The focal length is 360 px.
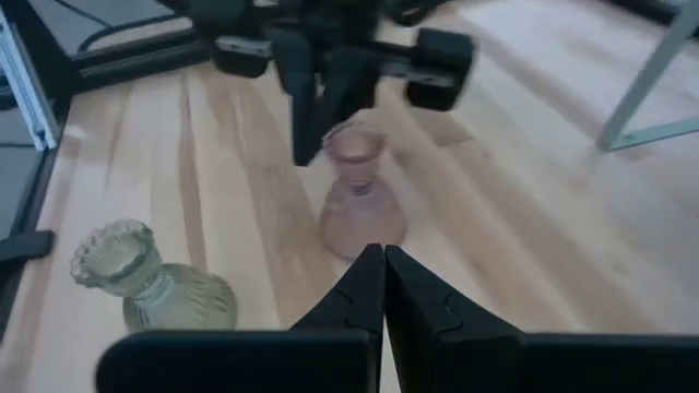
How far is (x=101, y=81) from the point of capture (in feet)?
1.474

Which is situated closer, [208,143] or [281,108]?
[208,143]

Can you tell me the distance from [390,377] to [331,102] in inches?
6.75

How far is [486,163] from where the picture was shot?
0.315 meters

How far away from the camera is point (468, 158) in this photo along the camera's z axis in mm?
320

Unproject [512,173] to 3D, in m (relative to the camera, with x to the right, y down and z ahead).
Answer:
(0.139, -0.022, 0.305)

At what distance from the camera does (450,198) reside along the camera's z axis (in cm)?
29.3

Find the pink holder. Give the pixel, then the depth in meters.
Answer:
(358, 195), 0.252 meters

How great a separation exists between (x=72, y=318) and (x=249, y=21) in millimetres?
243

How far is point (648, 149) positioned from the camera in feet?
1.019

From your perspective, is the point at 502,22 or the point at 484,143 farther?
the point at 502,22

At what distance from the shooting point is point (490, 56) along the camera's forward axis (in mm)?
430

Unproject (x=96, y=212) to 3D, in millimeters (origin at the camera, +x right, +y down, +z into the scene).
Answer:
(-226, 12, 313)

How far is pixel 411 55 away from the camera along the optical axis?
22.2 cm

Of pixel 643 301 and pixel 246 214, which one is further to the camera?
pixel 246 214

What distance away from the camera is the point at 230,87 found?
430 mm

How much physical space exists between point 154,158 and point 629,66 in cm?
52.0

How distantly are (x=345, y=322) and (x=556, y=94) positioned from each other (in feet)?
1.317
